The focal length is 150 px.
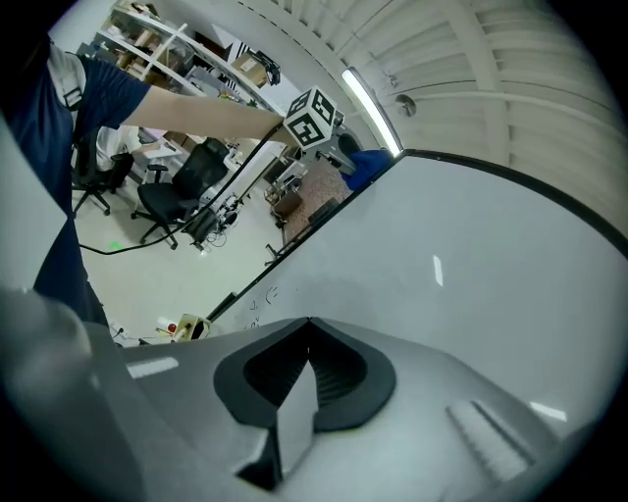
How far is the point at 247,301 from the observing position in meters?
0.337

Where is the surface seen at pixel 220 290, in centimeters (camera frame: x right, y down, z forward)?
(-105.5, 48.0, 158.6)

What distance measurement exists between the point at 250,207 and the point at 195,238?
7.530ft

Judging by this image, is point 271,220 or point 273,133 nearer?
point 273,133

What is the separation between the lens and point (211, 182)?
1.326 meters

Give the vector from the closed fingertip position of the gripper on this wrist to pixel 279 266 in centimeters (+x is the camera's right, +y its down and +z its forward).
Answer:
(-5.9, -1.8, 21.4)

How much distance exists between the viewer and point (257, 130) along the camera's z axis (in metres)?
0.252

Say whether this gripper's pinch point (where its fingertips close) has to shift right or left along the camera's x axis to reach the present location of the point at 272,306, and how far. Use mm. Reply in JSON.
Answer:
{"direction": "left", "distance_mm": 62}

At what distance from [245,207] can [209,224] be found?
1.997m

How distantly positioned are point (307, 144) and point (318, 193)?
4.105m

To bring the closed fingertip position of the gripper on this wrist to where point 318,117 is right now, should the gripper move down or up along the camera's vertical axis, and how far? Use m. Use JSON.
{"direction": "up", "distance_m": 0.268}

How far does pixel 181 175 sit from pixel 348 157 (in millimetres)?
1806

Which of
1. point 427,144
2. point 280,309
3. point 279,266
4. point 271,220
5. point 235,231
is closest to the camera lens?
point 280,309

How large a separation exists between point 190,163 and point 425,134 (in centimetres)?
265.6

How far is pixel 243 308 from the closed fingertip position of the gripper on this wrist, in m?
0.284

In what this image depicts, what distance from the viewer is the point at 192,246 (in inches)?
64.02

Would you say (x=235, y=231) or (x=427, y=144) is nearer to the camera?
(x=427, y=144)

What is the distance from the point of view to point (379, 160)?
282 mm

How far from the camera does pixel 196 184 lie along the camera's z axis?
1288mm

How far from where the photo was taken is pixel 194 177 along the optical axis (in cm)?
125.6

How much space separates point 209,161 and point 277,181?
4.260 metres

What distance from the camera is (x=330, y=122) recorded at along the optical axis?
20.7 centimetres

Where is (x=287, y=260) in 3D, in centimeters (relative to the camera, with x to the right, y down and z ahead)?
(-4.5, 2.1, 30.9)

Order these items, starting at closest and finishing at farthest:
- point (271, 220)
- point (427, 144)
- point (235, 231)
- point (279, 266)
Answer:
point (279, 266) → point (427, 144) → point (235, 231) → point (271, 220)

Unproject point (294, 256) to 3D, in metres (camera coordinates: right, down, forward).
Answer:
(-0.029, 0.012, 0.300)

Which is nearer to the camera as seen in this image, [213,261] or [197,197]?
[197,197]

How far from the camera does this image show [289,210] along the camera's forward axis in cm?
444.1
